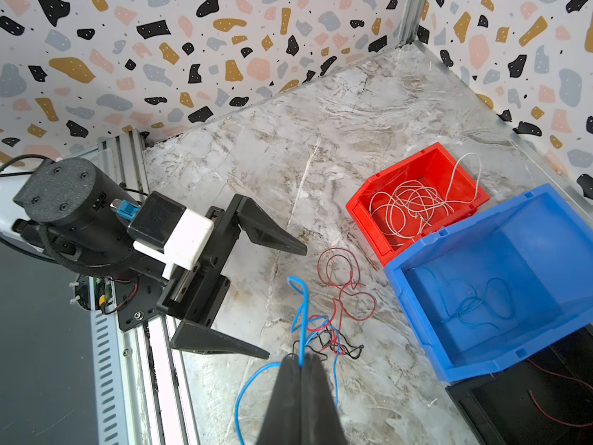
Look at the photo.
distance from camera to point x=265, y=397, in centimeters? Looks like 39.6 cm.
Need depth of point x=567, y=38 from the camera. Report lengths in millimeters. Roughly 428 mm from the viewpoint.
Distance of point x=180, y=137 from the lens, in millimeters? 617 mm or so.
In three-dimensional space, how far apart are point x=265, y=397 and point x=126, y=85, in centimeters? 60.2 cm
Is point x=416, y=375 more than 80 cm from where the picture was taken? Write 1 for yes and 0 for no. 0
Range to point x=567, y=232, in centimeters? 35.8 cm, roughly.
